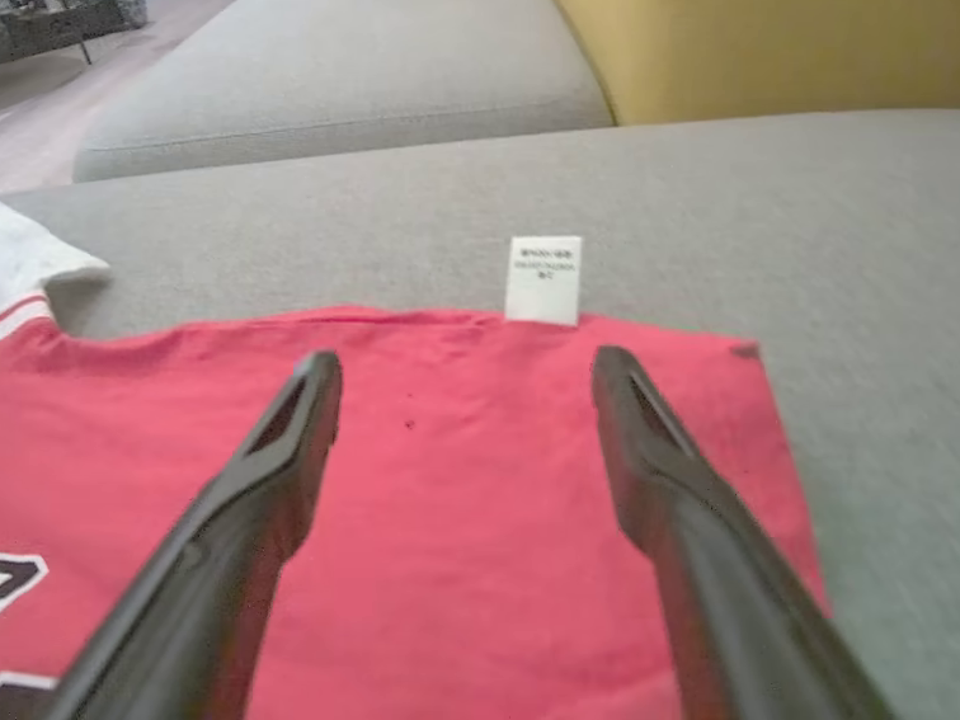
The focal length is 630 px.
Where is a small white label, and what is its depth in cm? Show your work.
Position in the image: (545, 278)
Endpoints: (540, 322), (547, 236)
Apparent span = sqrt((547 - 540)**2 + (322 - 236)**2) = 86 px
Real span ~ 3.2 cm
Distance from the camera = focal length * real span / apparent span = 630 * 3.2 / 86 = 23.4 cm
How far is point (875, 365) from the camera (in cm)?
21.5
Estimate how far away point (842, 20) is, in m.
0.485
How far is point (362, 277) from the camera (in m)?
0.279
